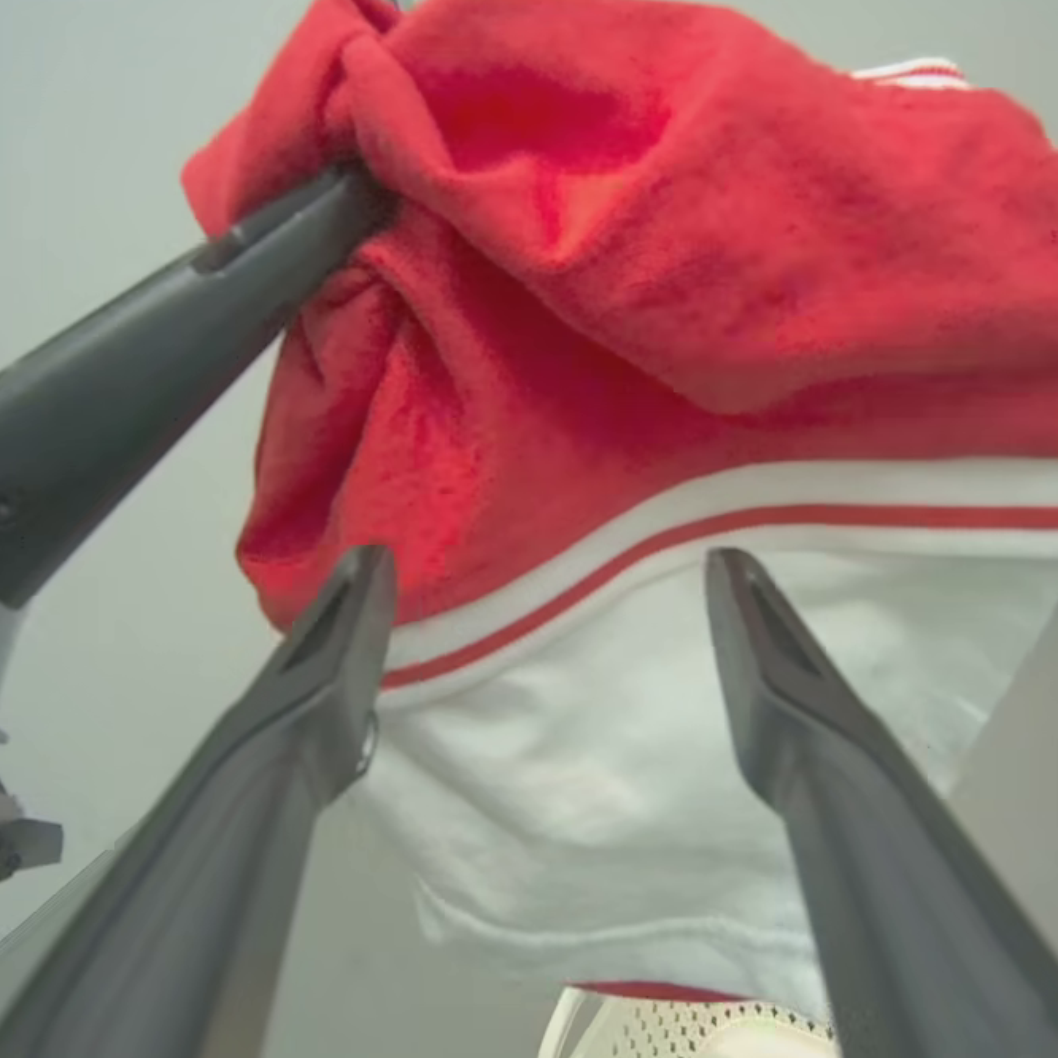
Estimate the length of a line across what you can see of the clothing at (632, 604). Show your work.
Physical span ≈ 17.1 cm
Edges: (587, 979), (706, 6)
Span in pixels = √((706 - 587)² + (979 - 6)²) = 980 px
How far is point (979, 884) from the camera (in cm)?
6.0
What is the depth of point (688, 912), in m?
0.149
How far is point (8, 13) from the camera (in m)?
0.556
